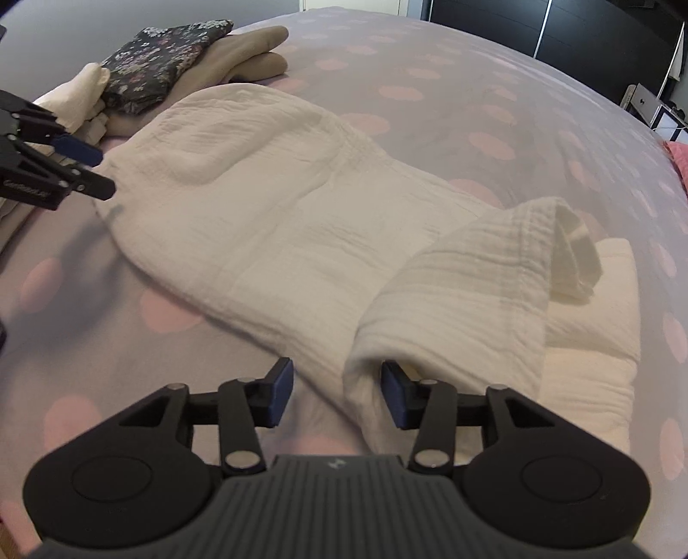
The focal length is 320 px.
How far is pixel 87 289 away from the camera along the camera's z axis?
0.800ft

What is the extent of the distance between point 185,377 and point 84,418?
0.102m

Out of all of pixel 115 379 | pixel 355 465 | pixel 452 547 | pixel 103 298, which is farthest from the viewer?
pixel 103 298

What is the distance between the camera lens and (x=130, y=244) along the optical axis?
0.246m

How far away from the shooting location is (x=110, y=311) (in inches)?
9.20

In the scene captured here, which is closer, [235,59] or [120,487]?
[120,487]

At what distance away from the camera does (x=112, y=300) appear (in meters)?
0.239

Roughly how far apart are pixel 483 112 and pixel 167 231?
51.8 centimetres

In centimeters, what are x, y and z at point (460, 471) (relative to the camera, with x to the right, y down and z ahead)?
(2.5, 3.6, 5.3)

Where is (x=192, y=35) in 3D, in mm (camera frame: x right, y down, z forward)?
(-267, -479, 412)

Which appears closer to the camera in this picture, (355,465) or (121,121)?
(355,465)

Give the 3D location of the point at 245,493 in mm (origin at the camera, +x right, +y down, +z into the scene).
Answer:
(-16, 35, 47)

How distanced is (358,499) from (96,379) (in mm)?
250

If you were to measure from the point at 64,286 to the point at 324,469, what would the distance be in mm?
340

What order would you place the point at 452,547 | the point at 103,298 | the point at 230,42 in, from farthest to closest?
the point at 230,42 > the point at 103,298 > the point at 452,547

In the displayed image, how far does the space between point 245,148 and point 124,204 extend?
135 mm

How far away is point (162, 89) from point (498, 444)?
52.3cm

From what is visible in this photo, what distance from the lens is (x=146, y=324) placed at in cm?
22.9

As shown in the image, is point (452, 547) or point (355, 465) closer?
point (452, 547)

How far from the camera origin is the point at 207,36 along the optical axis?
0.412m

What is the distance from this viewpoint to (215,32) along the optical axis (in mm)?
422

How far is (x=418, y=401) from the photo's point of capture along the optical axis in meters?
0.094

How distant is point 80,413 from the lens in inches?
7.21
